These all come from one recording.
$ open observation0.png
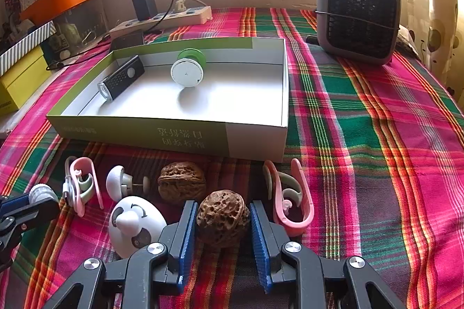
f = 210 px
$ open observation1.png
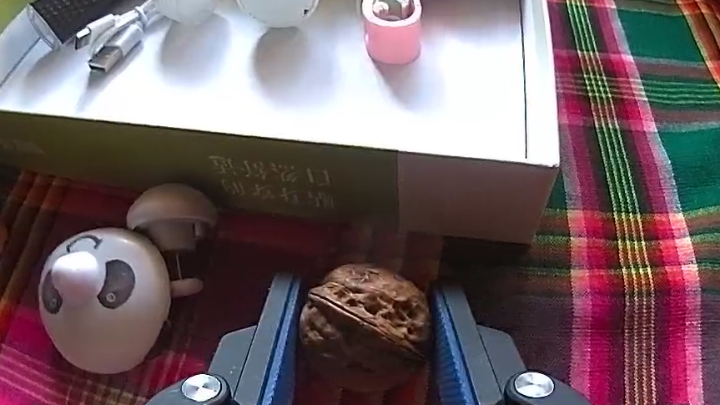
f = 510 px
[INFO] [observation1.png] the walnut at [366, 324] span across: 0.028m
